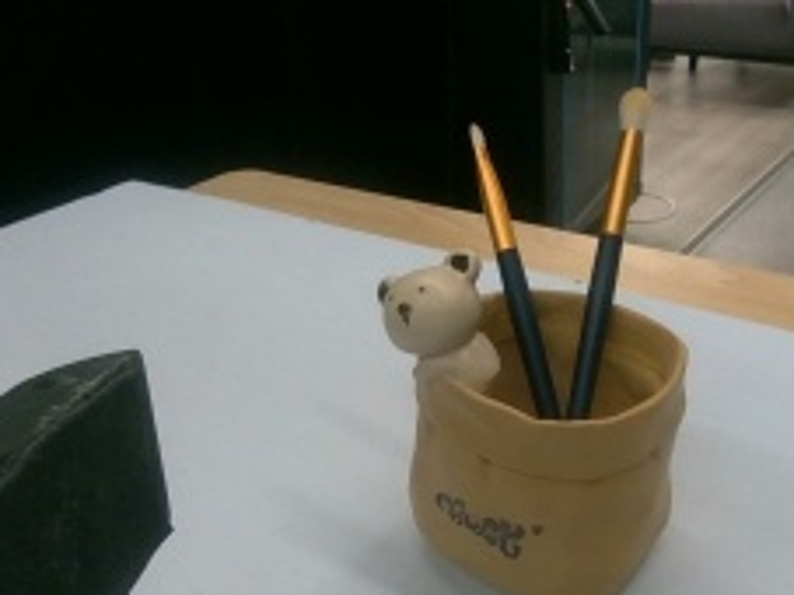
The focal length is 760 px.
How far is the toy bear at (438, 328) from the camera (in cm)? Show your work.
Physical size: about 2.9 cm
Endpoints: (428, 268), (447, 375)
Size in pixels = sqrt((447 - 428)^2 + (375 - 268)^2) = 109 px
Depth = focal length * physical size / size in pixels = 760 * 2.9 / 109 = 20.2 cm
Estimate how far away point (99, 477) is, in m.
0.075
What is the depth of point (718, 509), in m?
0.272
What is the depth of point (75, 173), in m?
1.213
